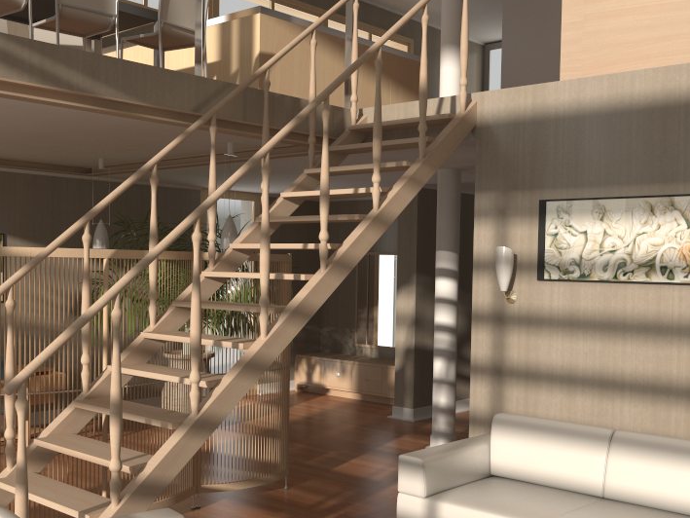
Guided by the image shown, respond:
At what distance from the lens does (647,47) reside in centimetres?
503

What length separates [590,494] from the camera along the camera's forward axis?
445 cm

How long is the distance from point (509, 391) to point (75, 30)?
150 inches

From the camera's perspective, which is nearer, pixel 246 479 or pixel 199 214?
pixel 199 214

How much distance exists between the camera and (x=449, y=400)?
23.9 feet

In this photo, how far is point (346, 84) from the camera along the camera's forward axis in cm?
632

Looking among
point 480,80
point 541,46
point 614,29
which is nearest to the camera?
point 614,29

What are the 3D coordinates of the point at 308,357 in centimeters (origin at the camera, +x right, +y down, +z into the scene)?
(-44, 120, 1044)

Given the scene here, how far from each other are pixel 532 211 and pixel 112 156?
393 cm

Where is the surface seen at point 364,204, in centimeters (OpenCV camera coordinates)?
(24, -66, 1063)

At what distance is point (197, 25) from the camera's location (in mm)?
5322

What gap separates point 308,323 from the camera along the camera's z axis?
35.8ft

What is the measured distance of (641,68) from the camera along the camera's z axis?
5.06m

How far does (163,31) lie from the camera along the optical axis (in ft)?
19.7

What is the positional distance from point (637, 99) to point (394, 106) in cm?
176

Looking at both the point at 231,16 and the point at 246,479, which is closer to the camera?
the point at 246,479

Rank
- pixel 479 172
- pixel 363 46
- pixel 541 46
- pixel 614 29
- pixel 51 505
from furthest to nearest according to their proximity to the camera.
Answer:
pixel 541 46, pixel 363 46, pixel 479 172, pixel 614 29, pixel 51 505

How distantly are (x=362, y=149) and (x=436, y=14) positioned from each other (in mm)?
7117

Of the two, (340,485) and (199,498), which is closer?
(199,498)

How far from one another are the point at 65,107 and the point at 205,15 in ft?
6.08

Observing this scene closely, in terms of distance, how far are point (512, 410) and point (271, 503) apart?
1.69 meters

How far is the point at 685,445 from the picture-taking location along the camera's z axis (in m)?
4.21

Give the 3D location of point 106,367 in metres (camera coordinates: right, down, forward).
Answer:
(-1.34, 0.61, 4.83)
